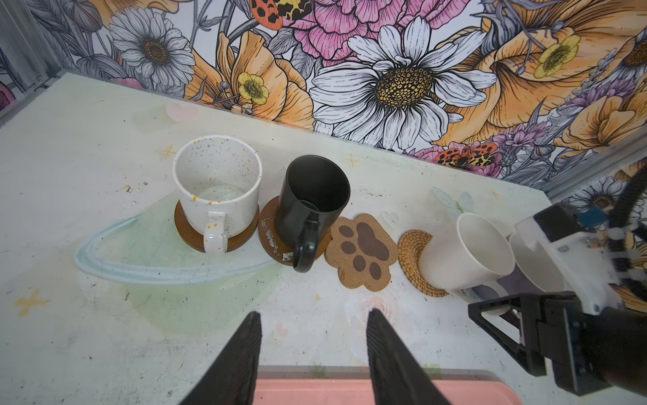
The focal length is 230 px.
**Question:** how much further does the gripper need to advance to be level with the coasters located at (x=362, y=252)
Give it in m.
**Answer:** 0.216 metres

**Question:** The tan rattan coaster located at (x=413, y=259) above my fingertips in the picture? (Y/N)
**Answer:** Y

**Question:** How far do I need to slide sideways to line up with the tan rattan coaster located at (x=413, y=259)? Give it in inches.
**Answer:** 6.5 inches right

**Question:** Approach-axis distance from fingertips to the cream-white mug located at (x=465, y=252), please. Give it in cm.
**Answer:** 15.4 centimetres

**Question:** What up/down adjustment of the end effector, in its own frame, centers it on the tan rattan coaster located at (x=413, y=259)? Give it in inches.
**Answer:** 6.6 inches down

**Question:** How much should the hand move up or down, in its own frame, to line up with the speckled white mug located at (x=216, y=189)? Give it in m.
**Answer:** 0.049 metres down

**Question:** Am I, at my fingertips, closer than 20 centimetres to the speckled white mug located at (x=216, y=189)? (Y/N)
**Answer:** N

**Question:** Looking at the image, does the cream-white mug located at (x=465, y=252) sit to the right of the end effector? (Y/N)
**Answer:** Y

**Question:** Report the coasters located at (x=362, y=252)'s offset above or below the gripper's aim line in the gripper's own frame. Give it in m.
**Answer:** 0.144 metres down

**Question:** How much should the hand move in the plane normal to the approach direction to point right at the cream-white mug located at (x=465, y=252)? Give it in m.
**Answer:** 0.186 metres right, 0.094 metres down

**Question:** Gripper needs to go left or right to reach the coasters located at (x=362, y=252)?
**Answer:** right

